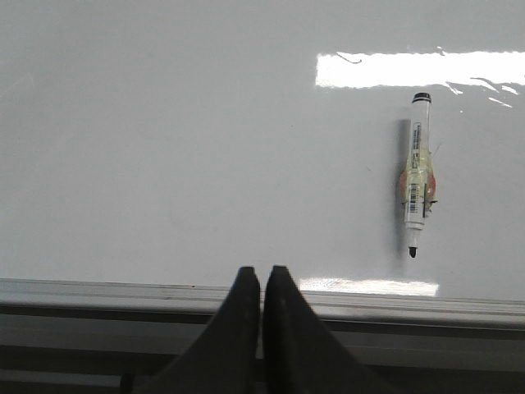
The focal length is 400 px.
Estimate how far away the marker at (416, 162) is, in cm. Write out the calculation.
Physical size ≈ 12.0 cm
Edge pixels: (414, 95), (419, 236)
Size in pixels = √((419 − 414)² + (236 − 95)²) = 141 px
Depth = focal length × physical size / size in pixels = 400 × 12.0 / 141 = 34.0 cm
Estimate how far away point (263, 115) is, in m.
0.37
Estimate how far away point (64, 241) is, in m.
0.33
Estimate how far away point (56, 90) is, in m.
0.38
